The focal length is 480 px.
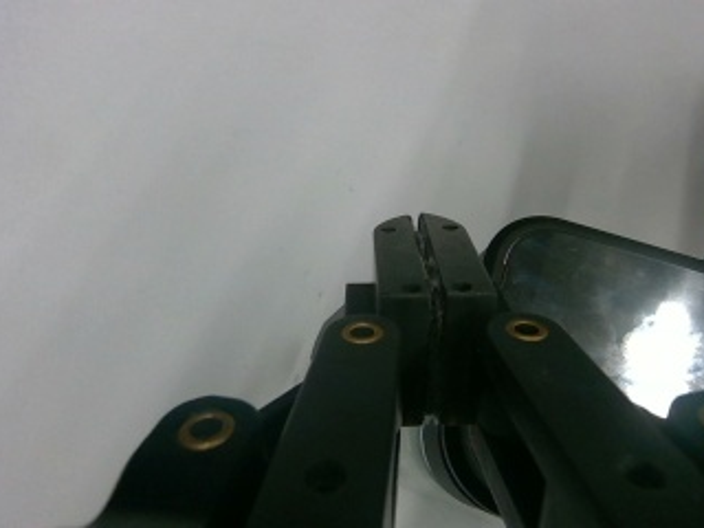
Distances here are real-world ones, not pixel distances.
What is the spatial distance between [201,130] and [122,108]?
1.37 inches

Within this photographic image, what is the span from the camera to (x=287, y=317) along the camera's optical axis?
0.194 m

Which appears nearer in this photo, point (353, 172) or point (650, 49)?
point (353, 172)

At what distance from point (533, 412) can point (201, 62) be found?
0.752 feet

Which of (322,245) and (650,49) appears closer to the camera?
(322,245)

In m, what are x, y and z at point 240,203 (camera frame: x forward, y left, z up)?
(0.209, 0.047, 0.026)

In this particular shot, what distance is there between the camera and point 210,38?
23.9cm

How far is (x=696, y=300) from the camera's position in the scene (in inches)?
4.30

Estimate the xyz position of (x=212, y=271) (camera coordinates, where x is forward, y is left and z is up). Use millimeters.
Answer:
(196, 56, -3)

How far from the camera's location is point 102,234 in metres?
0.195

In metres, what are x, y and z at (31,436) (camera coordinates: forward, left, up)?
(0.166, 0.107, -0.058)

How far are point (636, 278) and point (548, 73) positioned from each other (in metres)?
0.202

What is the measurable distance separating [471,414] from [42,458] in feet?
0.496

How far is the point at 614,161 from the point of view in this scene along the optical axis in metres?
0.255

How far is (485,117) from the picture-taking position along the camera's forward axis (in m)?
0.250

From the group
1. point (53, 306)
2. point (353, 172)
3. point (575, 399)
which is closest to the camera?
point (575, 399)

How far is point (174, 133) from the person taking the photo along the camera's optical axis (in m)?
0.216

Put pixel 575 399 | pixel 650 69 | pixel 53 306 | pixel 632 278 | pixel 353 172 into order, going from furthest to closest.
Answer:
1. pixel 650 69
2. pixel 353 172
3. pixel 53 306
4. pixel 632 278
5. pixel 575 399

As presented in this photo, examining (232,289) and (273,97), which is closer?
(232,289)

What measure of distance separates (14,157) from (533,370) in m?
0.218

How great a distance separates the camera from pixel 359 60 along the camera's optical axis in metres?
0.250

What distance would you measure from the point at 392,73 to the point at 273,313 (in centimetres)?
14.3

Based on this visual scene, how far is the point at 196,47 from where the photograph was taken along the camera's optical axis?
9.29 inches
